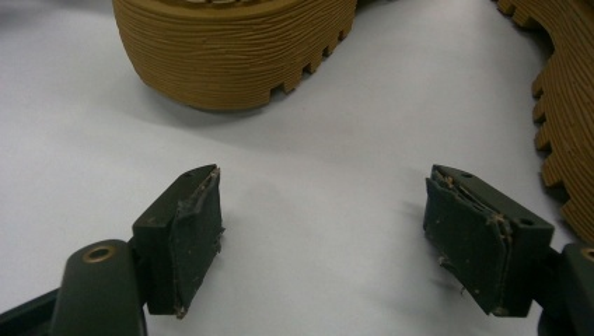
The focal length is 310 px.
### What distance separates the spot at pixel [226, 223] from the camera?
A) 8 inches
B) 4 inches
B

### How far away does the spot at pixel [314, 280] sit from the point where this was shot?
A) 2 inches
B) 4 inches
B

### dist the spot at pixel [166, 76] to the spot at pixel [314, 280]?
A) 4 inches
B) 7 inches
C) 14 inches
A

